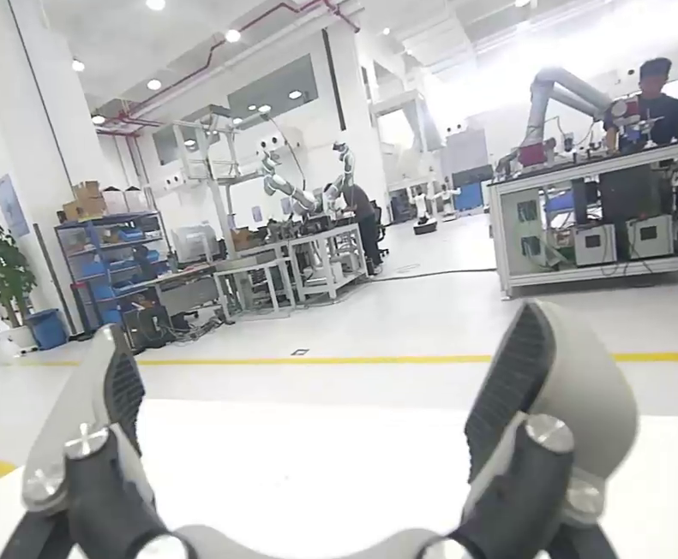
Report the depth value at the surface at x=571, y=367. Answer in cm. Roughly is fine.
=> Around 8 centimetres.
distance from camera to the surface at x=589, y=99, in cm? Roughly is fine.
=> I'd estimate 309 centimetres.
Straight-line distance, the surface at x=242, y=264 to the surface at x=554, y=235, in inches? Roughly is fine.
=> About 121 inches apart.
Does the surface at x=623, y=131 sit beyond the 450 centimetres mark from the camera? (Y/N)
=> N.
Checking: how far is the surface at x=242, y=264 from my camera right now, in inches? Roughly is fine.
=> Depth: 172 inches.
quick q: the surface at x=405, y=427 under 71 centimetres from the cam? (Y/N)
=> Y.
